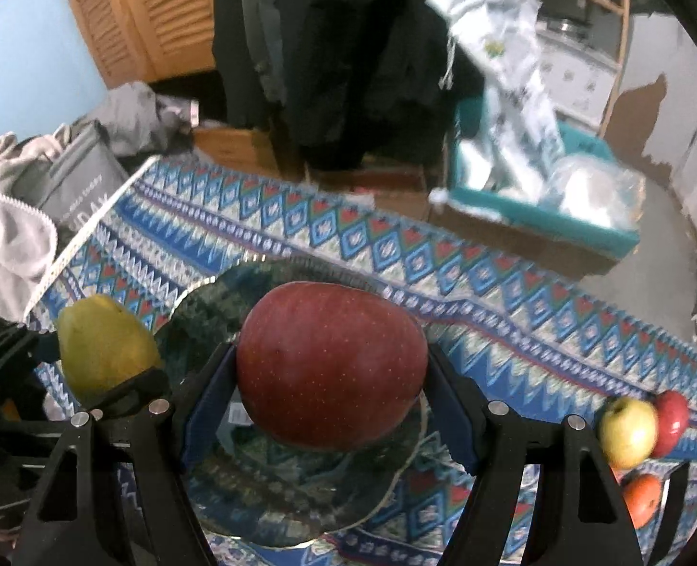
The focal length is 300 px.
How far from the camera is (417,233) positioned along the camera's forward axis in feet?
0.967

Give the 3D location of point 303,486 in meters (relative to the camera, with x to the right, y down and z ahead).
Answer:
(-0.034, 0.168, 0.199)

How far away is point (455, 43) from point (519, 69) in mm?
153

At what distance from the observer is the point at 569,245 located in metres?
0.363

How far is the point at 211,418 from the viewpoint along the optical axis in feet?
0.249

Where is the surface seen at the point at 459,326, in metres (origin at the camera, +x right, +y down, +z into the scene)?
(0.091, 0.036, 0.229)

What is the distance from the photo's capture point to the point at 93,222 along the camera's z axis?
1.142 feet

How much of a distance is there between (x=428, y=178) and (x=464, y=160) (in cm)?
20.8

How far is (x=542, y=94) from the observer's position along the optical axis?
36.1 centimetres

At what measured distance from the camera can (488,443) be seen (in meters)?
0.063

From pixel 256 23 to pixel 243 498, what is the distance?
2.090ft

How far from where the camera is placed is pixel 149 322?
0.292 meters

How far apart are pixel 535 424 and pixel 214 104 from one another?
1.049 meters

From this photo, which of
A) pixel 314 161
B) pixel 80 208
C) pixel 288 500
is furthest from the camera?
pixel 314 161

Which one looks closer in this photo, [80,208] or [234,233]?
[234,233]

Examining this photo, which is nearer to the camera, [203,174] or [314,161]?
[203,174]

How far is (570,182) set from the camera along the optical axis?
1.133 feet

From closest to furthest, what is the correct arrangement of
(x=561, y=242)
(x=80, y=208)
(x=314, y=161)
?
(x=561, y=242)
(x=80, y=208)
(x=314, y=161)

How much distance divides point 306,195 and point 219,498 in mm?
330

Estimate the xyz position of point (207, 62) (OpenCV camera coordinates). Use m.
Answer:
(-0.336, -0.537, 0.511)

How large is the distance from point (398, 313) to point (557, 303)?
23.9 cm

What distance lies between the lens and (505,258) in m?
0.258

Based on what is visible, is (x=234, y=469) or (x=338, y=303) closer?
(x=338, y=303)
